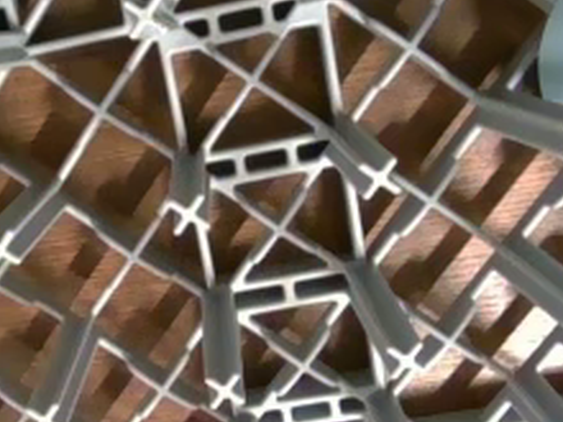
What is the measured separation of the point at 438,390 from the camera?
0.34 m

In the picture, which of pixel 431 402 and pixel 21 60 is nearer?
pixel 21 60

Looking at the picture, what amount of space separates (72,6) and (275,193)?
3.94 inches

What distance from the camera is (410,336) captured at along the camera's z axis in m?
0.26

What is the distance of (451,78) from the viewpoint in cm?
30.4

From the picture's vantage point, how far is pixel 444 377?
343mm

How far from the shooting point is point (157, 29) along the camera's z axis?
0.921 feet

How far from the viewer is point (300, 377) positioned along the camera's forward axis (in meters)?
0.33

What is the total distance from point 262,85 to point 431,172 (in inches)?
2.79

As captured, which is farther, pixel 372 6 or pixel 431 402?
pixel 431 402

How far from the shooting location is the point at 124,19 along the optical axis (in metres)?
0.29

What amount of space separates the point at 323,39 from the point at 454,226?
0.09 m

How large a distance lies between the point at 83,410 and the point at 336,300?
0.371 ft

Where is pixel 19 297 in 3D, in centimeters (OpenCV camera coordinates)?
(-10.0, 3.3, 30.5)

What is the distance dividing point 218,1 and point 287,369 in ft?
0.46

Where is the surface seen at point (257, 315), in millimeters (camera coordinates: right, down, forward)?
(-10, 41, 323)

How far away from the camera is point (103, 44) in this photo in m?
0.30

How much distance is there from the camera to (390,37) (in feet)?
0.97

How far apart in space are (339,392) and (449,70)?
126 millimetres

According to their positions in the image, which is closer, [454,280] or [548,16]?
[548,16]

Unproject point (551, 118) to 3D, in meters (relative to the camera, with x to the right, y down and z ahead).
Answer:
(0.075, -0.026, 0.252)
